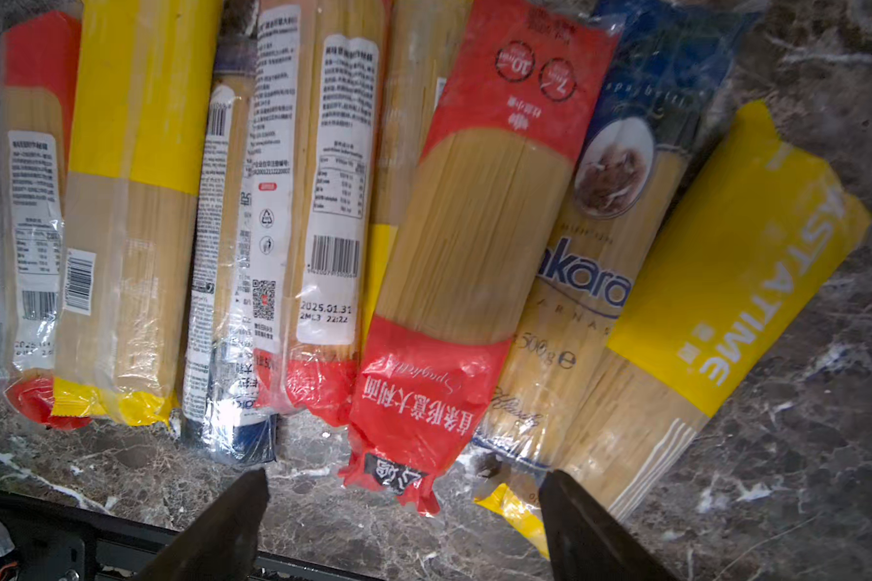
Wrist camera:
> Suppose wrapping paper unrolled sideways across the frame reached the red pack near [531, 66] first and the yellow pack near [765, 226] second. Which edge, right or left, did it start at?
Left.
> Moving the yellow pack near [765, 226] only sideways to close the gap with the red pack near [531, 66], does it go right or left?
Left.
